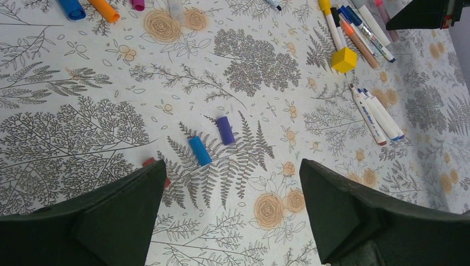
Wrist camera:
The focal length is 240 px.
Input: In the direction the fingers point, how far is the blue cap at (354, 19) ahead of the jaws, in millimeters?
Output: ~336 mm
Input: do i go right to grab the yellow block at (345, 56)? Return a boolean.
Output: true
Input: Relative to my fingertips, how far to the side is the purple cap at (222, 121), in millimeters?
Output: left: 13 mm
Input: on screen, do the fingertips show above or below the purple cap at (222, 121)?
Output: below
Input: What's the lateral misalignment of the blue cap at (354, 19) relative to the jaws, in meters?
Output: right: 0.207 m
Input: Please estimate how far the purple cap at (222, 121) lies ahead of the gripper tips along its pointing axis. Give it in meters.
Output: ~0.099 m
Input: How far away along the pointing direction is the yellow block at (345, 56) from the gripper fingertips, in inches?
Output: ~9.3 in
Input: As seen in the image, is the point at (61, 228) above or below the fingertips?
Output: below
